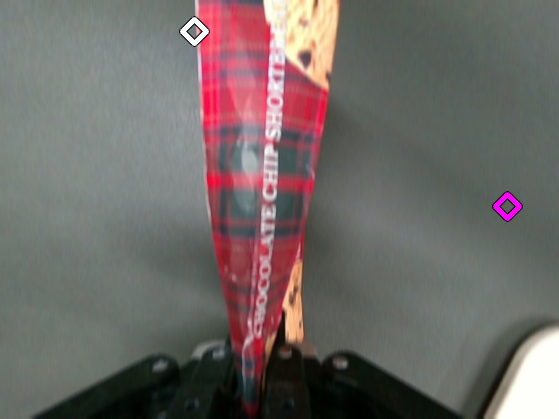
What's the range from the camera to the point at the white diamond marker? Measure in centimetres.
17.7 centimetres
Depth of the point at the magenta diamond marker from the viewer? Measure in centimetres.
20.6 centimetres
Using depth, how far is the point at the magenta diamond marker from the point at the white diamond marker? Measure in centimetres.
20.8 centimetres
